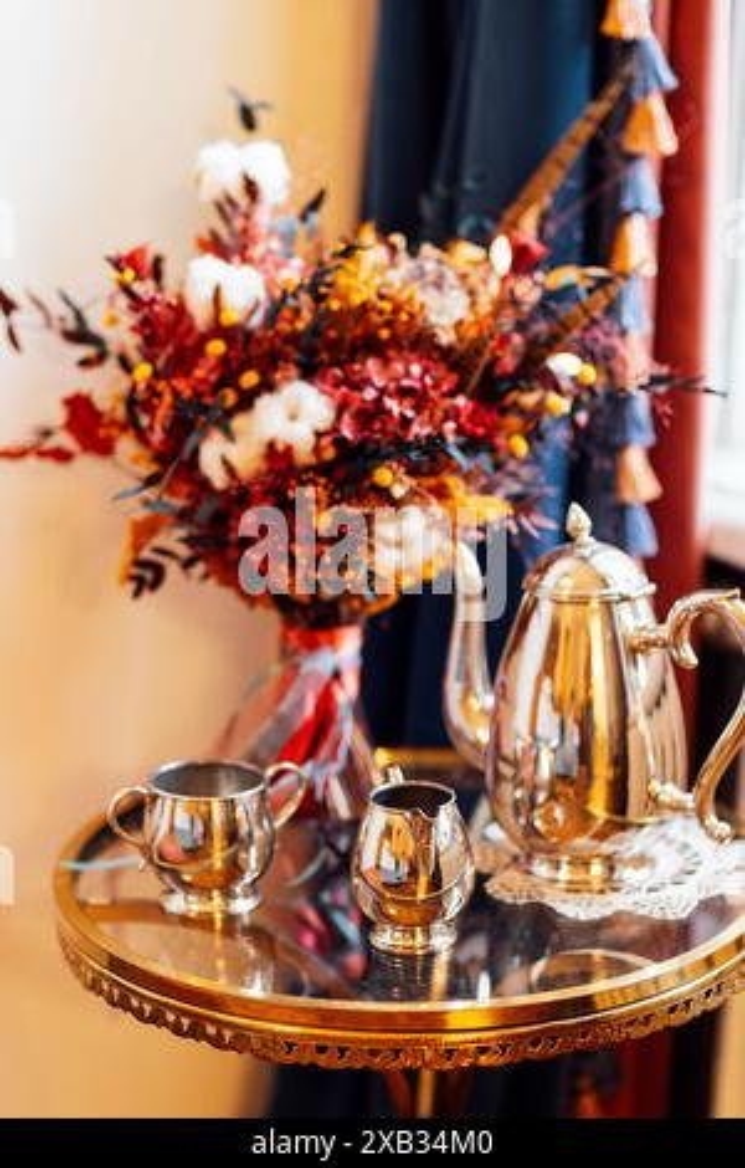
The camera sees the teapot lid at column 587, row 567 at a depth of 1.19 m.
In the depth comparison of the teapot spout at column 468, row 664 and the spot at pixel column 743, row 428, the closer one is the teapot spout at column 468, row 664.
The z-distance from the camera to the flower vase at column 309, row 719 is 1.30 m.
